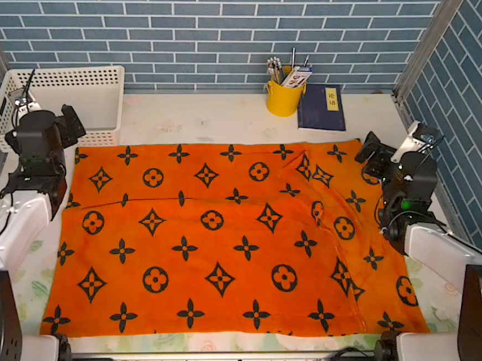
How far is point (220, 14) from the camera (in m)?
1.060
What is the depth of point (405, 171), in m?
0.682
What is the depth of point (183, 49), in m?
1.145
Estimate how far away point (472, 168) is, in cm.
96.8
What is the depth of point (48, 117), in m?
0.668
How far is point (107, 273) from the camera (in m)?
0.880
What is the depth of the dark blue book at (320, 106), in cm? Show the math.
Real size: about 14.2 cm
Endpoints: (296, 106), (344, 106)
Size in the image = 344 - 296 = 48 px
Focal length: about 410 px
Distance = focal length * real size / size in the image = 410 * 14.2 / 48 = 121.3 cm
